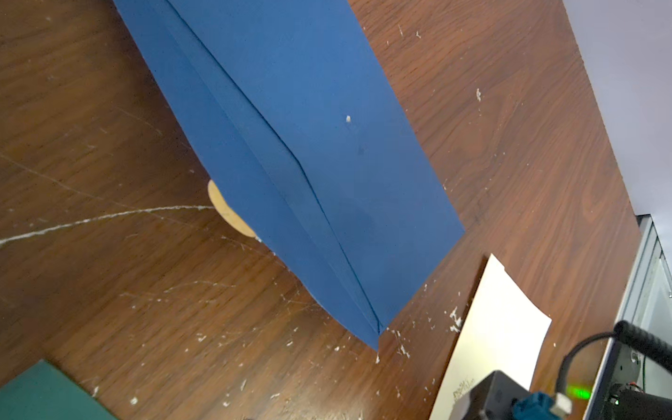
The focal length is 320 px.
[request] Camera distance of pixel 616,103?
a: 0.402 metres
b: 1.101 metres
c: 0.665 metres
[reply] a
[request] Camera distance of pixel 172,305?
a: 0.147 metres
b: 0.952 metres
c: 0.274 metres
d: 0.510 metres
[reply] a
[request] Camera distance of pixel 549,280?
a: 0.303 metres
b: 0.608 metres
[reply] a
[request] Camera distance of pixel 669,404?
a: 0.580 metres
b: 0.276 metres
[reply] b
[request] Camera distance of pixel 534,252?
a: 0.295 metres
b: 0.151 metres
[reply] a
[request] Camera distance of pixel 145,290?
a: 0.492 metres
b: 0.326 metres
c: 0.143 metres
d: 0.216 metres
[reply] c
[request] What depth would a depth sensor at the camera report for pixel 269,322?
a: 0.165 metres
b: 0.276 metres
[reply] a
